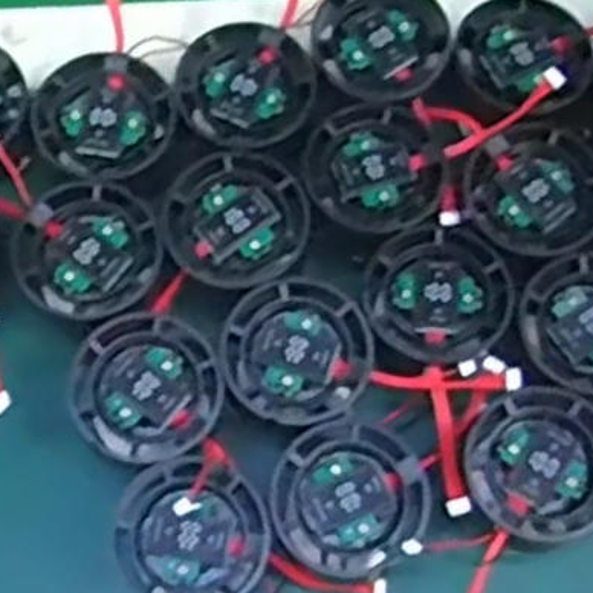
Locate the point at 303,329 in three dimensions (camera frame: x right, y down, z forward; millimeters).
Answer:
(2, 12, 411)

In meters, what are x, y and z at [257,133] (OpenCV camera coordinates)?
(-0.015, -0.061, 0.439)

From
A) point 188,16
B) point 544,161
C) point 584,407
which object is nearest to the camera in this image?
point 584,407

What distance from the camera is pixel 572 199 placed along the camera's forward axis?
431mm

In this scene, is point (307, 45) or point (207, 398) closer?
point (207, 398)

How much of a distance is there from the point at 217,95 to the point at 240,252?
0.212 feet

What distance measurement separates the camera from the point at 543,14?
459 mm

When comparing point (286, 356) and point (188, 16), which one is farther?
point (188, 16)

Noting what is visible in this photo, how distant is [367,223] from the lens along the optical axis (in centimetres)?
43.1

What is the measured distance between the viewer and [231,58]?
44.8 centimetres

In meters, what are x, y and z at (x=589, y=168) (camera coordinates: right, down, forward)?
(0.109, -0.047, 0.434)

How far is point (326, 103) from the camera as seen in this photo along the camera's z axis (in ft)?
1.462

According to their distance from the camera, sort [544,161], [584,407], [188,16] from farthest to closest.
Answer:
[188,16] → [544,161] → [584,407]

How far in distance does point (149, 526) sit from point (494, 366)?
13.5 cm

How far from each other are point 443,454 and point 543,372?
4.6 centimetres

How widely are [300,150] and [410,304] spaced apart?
2.85 inches

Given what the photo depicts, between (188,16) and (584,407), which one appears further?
(188,16)

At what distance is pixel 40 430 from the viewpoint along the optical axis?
43.8cm

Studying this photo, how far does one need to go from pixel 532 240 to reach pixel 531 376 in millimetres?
54

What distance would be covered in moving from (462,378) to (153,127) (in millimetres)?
151

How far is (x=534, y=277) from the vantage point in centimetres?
41.9

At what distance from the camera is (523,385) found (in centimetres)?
40.0

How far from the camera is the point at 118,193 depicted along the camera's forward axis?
0.425 meters
